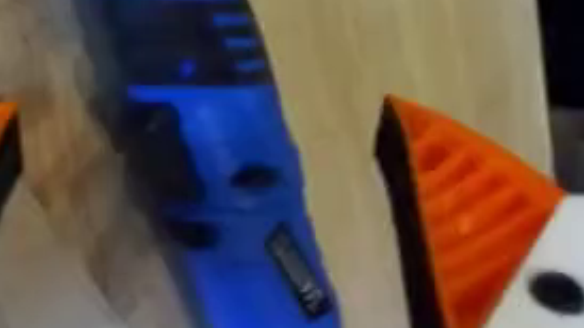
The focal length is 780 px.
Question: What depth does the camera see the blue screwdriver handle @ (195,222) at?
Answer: about 22.7 centimetres

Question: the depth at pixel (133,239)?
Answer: about 25.0 centimetres

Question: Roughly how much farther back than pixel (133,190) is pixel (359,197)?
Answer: about 12.1 centimetres

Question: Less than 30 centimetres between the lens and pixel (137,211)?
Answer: yes

